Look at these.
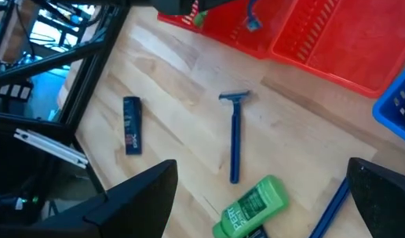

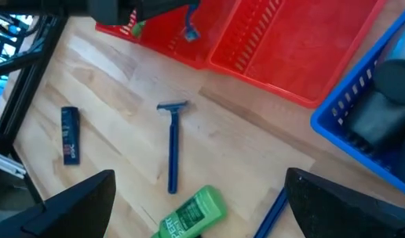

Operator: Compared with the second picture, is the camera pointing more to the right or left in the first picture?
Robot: Left
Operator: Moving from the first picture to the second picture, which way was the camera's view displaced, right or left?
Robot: Right
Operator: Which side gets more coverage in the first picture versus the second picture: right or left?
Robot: Left
